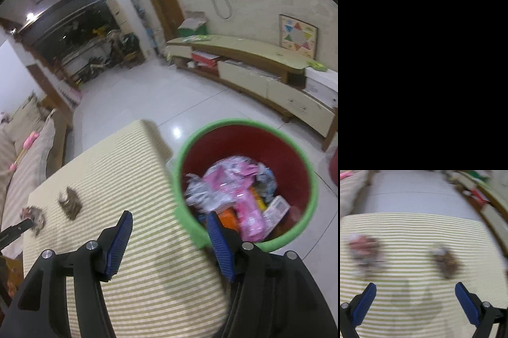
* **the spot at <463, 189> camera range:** 57.5 inches.
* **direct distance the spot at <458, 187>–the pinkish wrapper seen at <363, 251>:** 79.5 inches.
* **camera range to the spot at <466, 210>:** 50.9 inches.
